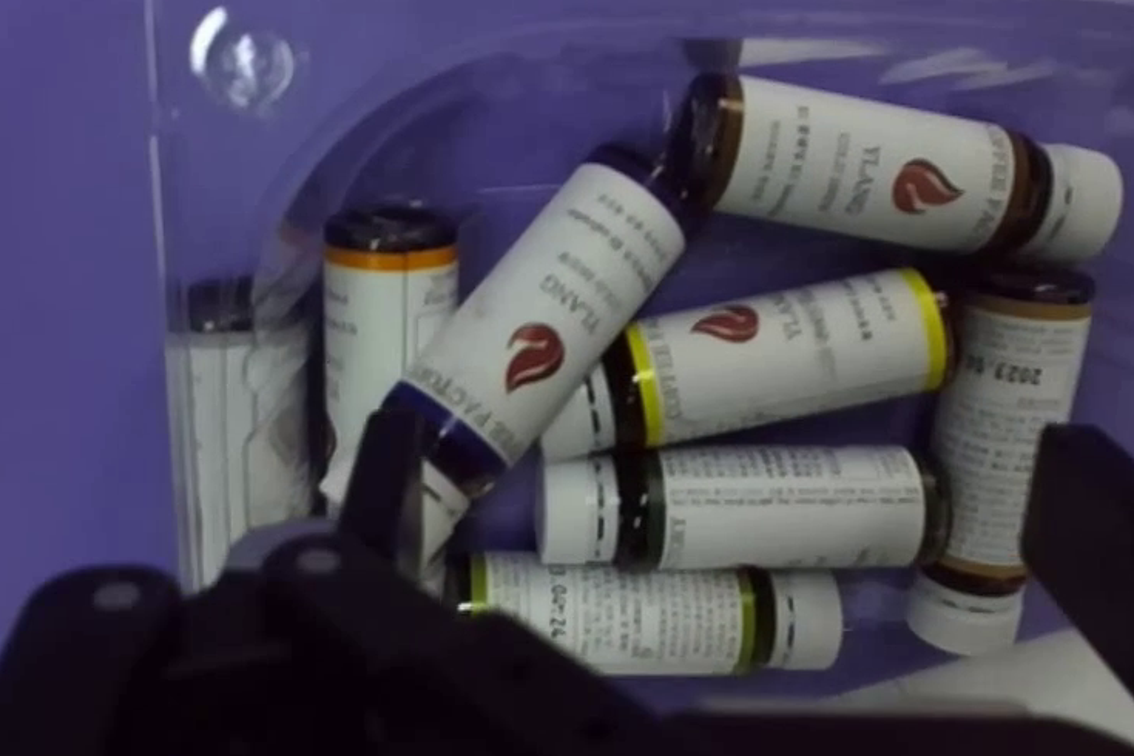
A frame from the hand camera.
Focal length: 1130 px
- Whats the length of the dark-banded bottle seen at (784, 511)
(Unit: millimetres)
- Roughly 77 millimetres
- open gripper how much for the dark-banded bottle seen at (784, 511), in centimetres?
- Roughly 2.3 centimetres
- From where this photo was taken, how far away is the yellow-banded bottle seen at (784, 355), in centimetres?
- Roughly 20.1 centimetres
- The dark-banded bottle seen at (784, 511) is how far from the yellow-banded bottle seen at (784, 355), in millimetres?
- Roughly 31 millimetres
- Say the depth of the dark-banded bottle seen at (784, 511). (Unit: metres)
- Roughly 0.211 metres
